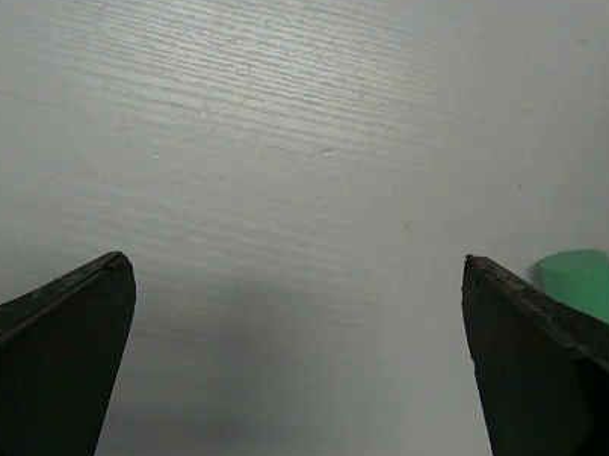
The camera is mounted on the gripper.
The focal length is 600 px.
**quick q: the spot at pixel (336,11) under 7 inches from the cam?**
no

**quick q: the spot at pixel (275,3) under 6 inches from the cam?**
no

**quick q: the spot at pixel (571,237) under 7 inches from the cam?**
no

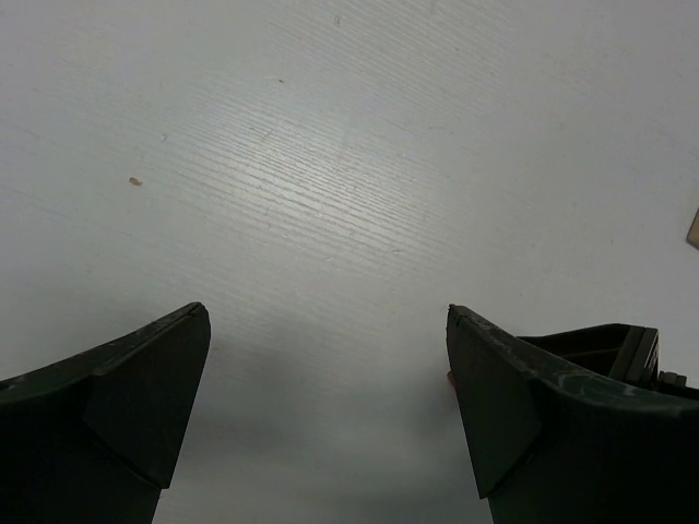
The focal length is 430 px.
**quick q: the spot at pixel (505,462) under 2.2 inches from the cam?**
no

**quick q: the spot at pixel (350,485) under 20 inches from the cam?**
yes

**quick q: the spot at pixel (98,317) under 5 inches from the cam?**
no

